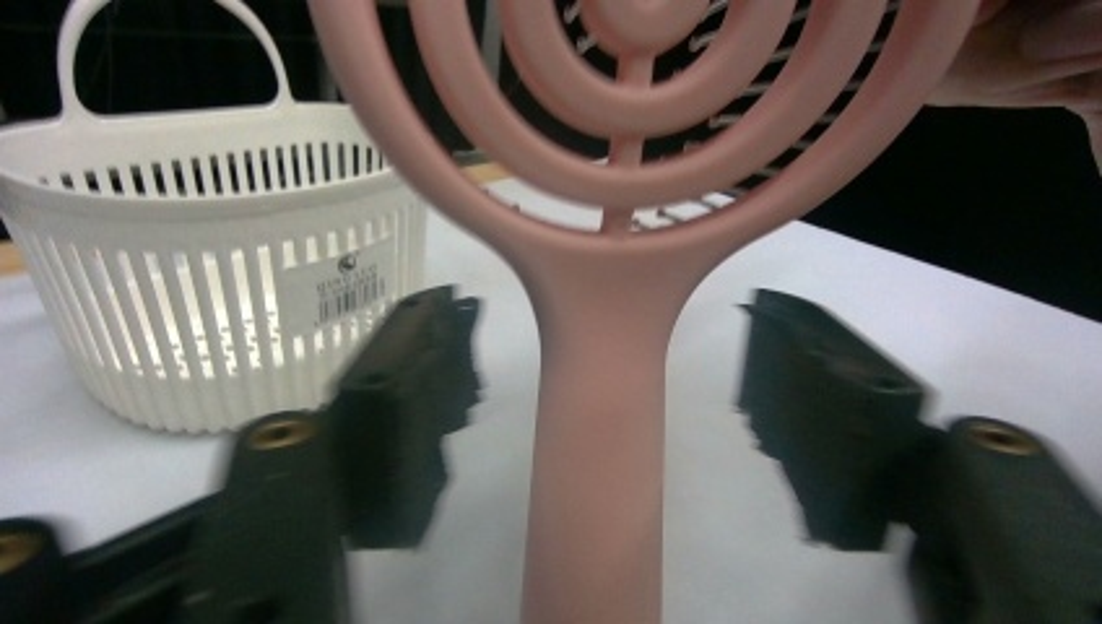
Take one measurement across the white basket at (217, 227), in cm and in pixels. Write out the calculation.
Actual span ≈ 14.9 cm
Edges: (63, 340), (295, 102)
Span in pixels = sqrt((295 - 63)^2 + (340 - 102)^2) = 332 px
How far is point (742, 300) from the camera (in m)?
0.387
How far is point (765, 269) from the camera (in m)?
0.436
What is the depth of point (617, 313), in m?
0.081
